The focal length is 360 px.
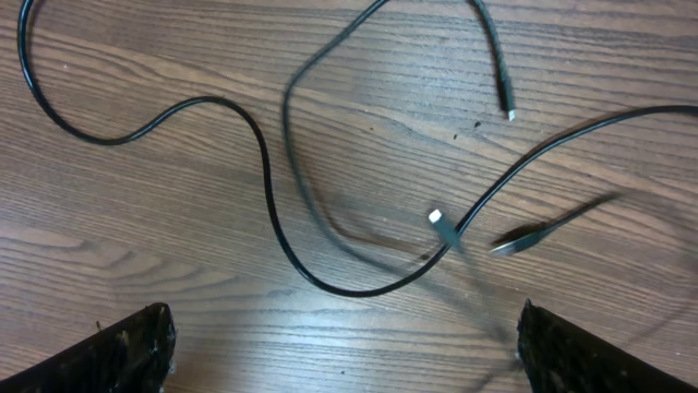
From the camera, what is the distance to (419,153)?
0.277 metres

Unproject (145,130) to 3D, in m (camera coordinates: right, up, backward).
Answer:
(-0.162, 0.053, -0.278)

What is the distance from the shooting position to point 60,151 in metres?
0.285

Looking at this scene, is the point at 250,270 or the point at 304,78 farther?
the point at 250,270

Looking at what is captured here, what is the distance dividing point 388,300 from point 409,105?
0.164 meters

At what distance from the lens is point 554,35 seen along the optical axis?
25.5cm

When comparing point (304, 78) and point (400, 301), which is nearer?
point (304, 78)

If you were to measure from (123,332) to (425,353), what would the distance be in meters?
0.291

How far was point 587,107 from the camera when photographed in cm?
26.6

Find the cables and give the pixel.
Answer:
(360, 294)

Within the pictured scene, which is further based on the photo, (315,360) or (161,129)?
(315,360)

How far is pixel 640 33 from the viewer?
0.832 ft

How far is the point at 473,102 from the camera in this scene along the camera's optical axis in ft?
0.877

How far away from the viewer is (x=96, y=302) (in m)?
0.315

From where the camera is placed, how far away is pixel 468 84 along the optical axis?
10.42 inches

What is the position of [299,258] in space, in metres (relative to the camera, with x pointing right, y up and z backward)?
(-0.043, -0.051, -0.300)

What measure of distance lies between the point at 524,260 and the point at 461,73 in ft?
0.527

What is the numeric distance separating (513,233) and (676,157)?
0.135 metres
